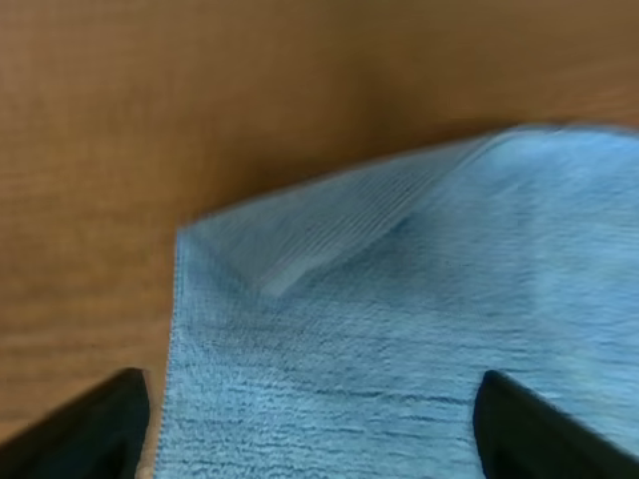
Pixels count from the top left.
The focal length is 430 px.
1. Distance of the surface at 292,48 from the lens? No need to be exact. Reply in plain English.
That's 20 cm.
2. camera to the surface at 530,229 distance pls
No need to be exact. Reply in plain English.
Looks like 19 cm.
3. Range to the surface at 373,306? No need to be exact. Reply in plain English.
Depth: 18 cm.
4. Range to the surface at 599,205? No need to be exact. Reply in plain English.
I'd say 19 cm.
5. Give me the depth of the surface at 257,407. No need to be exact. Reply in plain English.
The camera is 17 cm from the surface at 257,407.
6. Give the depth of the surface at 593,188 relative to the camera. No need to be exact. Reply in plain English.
The camera is 19 cm from the surface at 593,188.
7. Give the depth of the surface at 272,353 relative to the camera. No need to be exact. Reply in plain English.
Somewhere near 17 cm.
